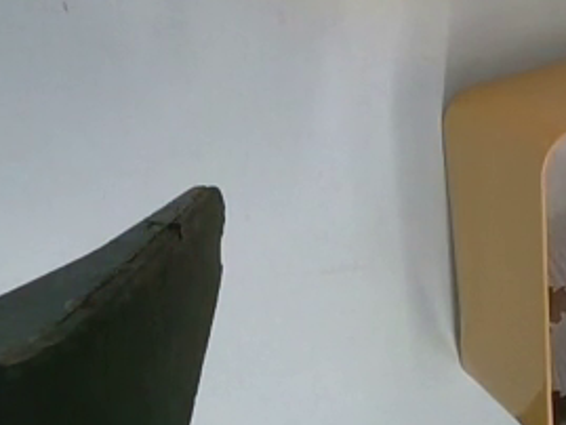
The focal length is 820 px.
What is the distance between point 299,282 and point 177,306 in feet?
0.432

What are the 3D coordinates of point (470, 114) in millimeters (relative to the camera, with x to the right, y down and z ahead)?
(57, -30, 244)

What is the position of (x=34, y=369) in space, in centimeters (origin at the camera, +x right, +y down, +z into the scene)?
(-2.3, 1.5, 8.5)

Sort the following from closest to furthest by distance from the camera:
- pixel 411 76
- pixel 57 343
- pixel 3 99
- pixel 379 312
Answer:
pixel 57 343 < pixel 3 99 < pixel 411 76 < pixel 379 312

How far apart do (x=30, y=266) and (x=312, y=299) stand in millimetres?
84

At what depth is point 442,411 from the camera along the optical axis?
303 millimetres

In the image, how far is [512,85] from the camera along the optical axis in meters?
0.251

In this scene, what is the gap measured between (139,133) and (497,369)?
0.138 m

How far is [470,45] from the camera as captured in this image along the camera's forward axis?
0.817 feet

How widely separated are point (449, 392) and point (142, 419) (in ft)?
0.675

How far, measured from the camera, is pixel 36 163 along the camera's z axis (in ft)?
0.706

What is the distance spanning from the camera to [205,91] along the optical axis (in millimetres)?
224

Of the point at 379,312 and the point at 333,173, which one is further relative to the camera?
the point at 379,312

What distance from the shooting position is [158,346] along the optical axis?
0.396 feet

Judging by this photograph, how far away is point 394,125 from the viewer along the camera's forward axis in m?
0.250

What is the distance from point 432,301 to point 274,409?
0.062 m

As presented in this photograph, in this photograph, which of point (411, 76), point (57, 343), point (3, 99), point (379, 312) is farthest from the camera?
point (379, 312)

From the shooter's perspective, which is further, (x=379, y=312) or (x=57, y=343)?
(x=379, y=312)

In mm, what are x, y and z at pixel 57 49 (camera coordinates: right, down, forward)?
(-54, -40, 206)

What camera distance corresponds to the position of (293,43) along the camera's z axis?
0.746 ft

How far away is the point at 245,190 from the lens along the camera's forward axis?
0.787ft

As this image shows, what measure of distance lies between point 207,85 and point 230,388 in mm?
96

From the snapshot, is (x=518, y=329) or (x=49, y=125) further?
(x=518, y=329)
